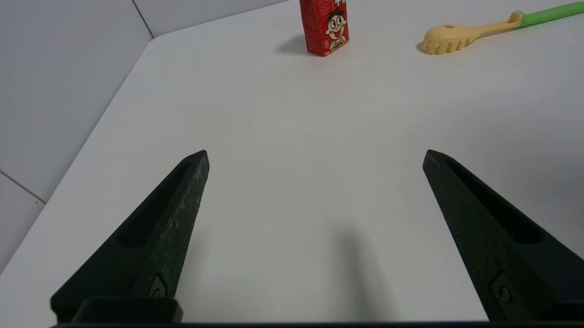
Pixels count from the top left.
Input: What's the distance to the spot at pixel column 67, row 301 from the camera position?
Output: 6.0 centimeters
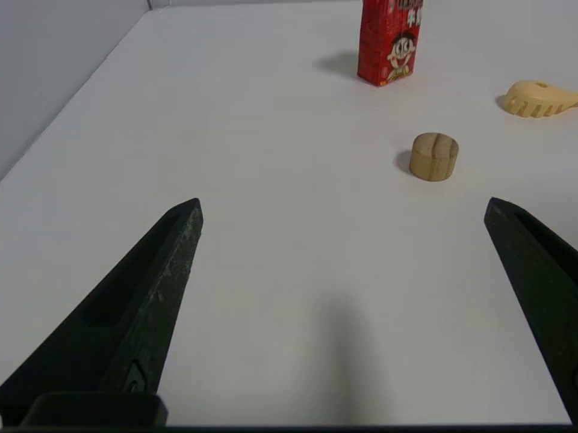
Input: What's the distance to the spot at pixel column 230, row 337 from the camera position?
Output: 20.5 centimeters
